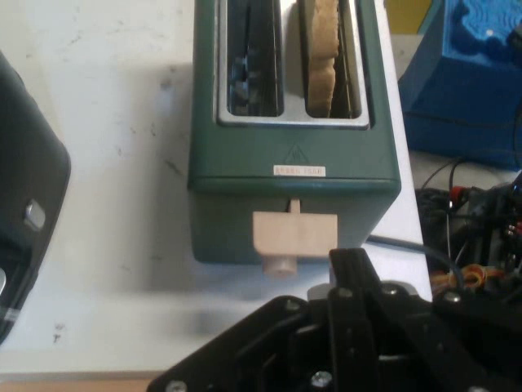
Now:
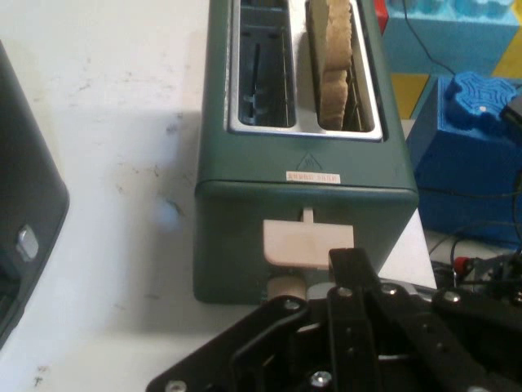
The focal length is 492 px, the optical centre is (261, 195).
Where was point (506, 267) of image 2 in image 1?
[499, 201]
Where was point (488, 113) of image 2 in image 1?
[494, 37]
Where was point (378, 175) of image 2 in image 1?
[362, 166]
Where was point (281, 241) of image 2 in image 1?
[270, 233]
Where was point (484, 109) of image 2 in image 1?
[491, 32]
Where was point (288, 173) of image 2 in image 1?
[275, 167]
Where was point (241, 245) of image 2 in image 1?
[233, 225]
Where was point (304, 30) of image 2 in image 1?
[294, 2]
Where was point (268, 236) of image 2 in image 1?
[258, 228]
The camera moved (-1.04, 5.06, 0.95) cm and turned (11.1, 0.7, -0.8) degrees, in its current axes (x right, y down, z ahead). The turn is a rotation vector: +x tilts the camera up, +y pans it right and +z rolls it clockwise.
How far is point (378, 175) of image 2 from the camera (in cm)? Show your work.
Match in image 1: (362, 166)
Lens distortion: small
Without the rotation = (362, 166) rotated by (-11.1, -0.7, 0.8) degrees = (356, 263)
Shift in y = 263 − 175 = 88 px
Pixels from centre = 263 − 195 = 68 px
Depth = (focal length × move down − pixels from centre × move ahead) ÷ shift = (492 × 5.06 − 68 × 0.95) ÷ 88 = (2489.52 − 64.6) ÷ 88 = 2424.92 ÷ 88 = 27.6 cm
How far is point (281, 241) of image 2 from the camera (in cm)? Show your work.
Match in image 1: (270, 233)
Lens distortion: small
Without the rotation = (270, 233) rotated by (-11.1, -0.7, 0.8) degrees = (263, 332)
Shift in y = 332 − 241 = 91 px
Pixels from centre = 332 − 195 = 137 px
Depth = (focal length × move down − pixels from centre × move ahead) ÷ shift = (492 × 5.06 − 137 × 0.95) ÷ 91 = (2489.52 − 130.15) ÷ 91 = 2359.37 ÷ 91 = 25.9 cm
